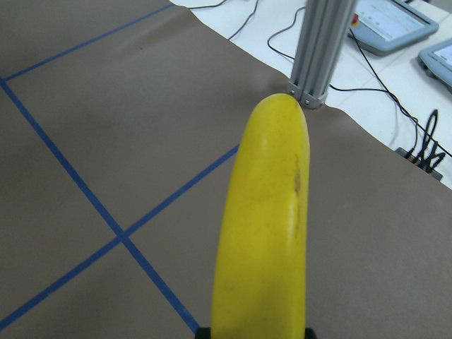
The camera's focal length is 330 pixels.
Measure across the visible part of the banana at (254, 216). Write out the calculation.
True size: about 3.3 cm
Edge pixels: (224, 215), (307, 218)
Apparent size = sqrt((307 - 224)^2 + (218 - 215)^2) = 83 px
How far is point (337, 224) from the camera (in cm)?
44.5
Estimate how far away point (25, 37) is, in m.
0.659
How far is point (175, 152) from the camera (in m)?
0.506
